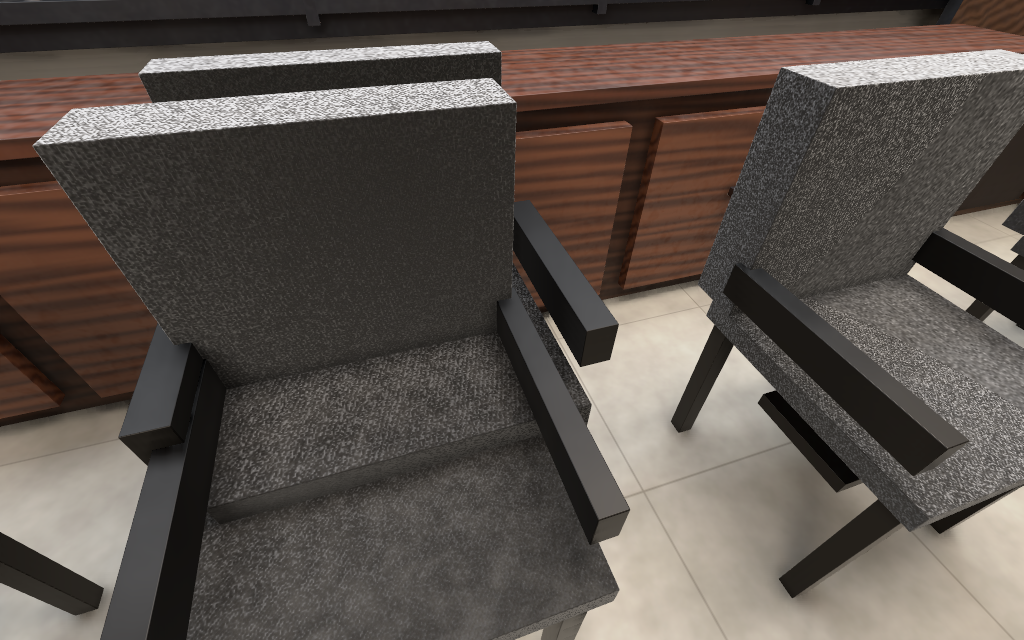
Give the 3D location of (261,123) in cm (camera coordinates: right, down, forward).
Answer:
(-30.1, -23.6, 54.3)

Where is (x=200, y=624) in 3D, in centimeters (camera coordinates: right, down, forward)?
(-39.7, 38.8, 57.6)

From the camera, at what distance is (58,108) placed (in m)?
1.007

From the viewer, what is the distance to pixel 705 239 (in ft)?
5.509

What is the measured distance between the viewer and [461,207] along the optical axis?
2.284ft

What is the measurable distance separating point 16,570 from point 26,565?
2.0 cm

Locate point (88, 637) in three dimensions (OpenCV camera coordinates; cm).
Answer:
(-89.9, 67.4, 95.9)

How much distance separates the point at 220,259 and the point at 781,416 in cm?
122.9

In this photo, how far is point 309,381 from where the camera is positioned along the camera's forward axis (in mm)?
802

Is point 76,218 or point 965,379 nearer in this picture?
point 965,379

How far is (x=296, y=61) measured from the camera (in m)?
0.779

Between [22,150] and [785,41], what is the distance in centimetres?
220.9

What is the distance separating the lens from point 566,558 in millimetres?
643

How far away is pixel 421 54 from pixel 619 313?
1177 millimetres

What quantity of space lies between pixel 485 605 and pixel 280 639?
0.258 meters

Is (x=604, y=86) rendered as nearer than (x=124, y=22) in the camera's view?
Yes

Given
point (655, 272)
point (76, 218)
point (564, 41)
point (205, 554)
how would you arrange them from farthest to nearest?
point (564, 41) > point (655, 272) > point (76, 218) > point (205, 554)

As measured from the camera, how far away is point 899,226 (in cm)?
100.2

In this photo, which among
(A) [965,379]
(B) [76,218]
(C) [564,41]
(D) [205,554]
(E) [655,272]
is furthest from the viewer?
(C) [564,41]

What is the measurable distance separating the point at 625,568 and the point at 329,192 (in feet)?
3.398

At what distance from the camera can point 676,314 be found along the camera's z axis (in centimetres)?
174.5

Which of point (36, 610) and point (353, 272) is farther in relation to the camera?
point (36, 610)

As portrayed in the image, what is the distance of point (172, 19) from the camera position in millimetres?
1315
